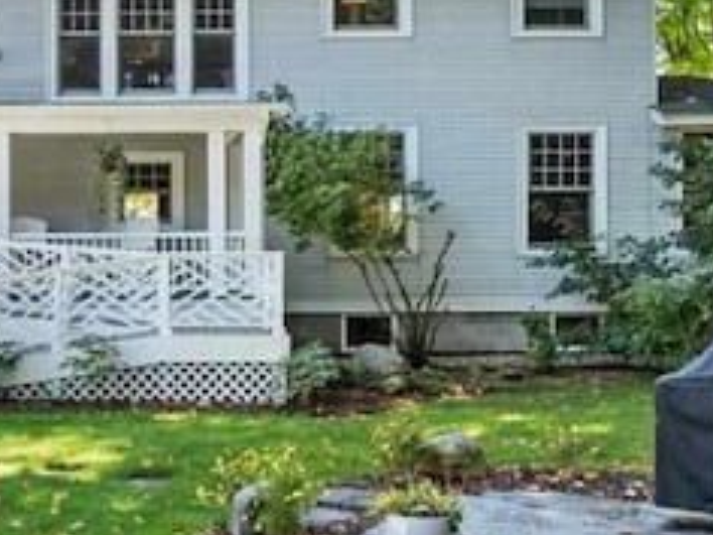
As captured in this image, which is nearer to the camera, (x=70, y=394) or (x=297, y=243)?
(x=70, y=394)

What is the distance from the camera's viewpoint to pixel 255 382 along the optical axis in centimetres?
1289

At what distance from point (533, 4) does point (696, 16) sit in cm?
1215

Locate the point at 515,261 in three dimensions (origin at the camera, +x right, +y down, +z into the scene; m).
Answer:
(2.00, -0.08, 16.45)

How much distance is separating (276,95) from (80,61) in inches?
104

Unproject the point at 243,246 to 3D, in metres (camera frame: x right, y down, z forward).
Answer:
(-1.38, -0.26, 14.51)

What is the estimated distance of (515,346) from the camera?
16.5m

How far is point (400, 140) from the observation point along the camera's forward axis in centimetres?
1628

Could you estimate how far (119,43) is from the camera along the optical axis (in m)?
15.7

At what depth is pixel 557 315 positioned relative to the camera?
16.6m

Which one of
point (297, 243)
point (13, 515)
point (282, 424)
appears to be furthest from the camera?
point (297, 243)

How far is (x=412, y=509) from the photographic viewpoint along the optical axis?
6218mm

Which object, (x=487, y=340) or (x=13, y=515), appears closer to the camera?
(x=13, y=515)

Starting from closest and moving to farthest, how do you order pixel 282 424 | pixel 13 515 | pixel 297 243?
pixel 13 515 < pixel 282 424 < pixel 297 243

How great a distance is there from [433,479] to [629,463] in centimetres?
172

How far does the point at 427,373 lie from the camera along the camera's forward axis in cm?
1470

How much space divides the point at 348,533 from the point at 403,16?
34.3 feet

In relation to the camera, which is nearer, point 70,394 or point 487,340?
point 70,394

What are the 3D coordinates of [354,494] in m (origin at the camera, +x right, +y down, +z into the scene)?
(-0.03, 1.53, 8.25)

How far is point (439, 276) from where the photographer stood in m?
16.2

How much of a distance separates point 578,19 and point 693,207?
292 centimetres

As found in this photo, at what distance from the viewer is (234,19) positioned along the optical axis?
52.3 ft

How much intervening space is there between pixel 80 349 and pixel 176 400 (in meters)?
1.17
